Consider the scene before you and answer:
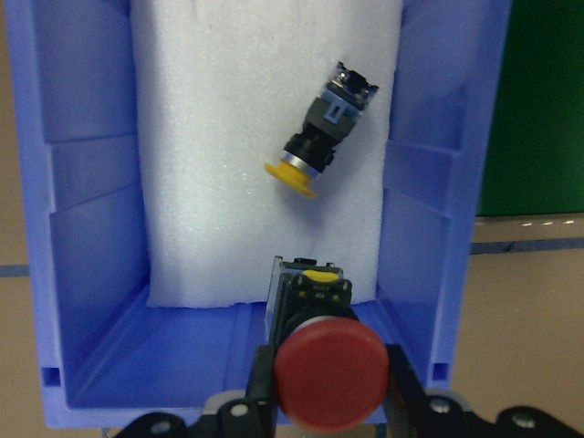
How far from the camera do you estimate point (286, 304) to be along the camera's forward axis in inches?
6.38

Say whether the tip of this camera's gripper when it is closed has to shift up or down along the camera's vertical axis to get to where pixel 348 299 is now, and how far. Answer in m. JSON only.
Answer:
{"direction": "up", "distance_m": 0.027}

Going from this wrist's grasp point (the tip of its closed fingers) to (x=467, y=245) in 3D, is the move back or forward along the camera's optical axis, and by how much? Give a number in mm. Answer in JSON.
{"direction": "forward", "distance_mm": 50}

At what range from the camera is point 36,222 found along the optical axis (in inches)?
7.42

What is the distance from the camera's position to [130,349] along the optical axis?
25.5 cm

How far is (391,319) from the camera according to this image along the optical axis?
0.281m

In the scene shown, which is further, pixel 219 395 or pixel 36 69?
pixel 36 69

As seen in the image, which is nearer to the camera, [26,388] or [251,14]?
[251,14]

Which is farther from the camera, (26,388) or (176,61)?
(26,388)

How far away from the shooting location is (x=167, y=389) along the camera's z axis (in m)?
0.223

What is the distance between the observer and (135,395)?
21.8cm

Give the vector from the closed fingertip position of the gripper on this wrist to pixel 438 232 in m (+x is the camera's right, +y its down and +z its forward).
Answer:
(0.062, -0.051, 0.059)

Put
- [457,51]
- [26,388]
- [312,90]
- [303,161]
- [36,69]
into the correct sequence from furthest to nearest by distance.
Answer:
[26,388] > [312,90] > [303,161] > [457,51] > [36,69]

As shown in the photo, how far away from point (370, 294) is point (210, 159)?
0.150m

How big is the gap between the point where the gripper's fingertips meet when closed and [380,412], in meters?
0.054

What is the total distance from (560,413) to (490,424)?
15.26 inches

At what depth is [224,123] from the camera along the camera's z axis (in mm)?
276

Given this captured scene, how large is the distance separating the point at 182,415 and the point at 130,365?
50mm

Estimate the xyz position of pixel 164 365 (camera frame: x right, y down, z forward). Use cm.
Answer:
(-7.4, 8.3, 24.2)

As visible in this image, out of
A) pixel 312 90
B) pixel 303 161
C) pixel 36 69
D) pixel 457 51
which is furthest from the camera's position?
pixel 312 90

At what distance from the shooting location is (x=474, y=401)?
0.400 meters

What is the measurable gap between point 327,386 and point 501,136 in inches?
8.82

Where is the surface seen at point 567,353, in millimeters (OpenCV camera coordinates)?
(256, 125, 396)

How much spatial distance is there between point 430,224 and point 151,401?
172 millimetres

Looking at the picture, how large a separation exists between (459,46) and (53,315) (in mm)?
232

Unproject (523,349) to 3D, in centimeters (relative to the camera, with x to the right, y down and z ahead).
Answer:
(21.3, 12.0, 39.2)

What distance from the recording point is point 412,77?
25.5 centimetres
